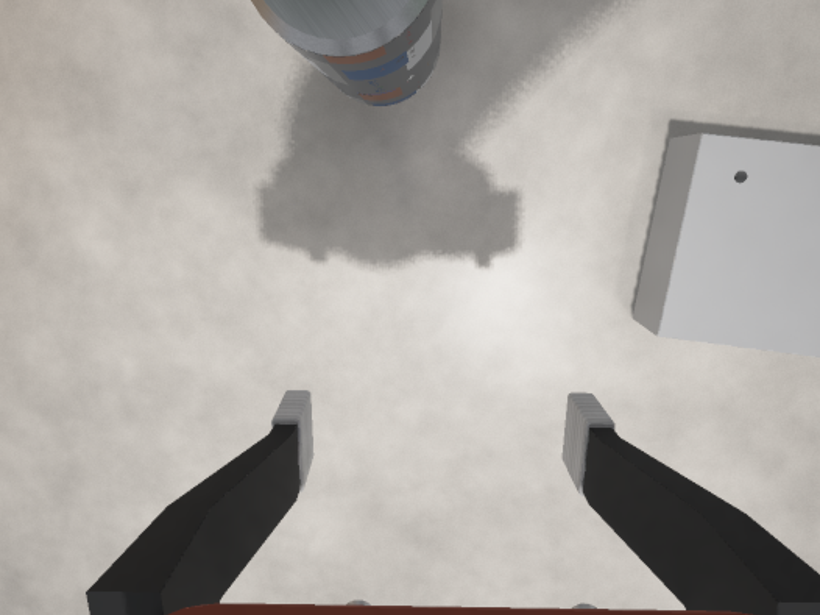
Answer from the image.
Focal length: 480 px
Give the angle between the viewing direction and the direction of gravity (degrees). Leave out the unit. 16
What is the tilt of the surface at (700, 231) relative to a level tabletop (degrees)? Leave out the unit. 0
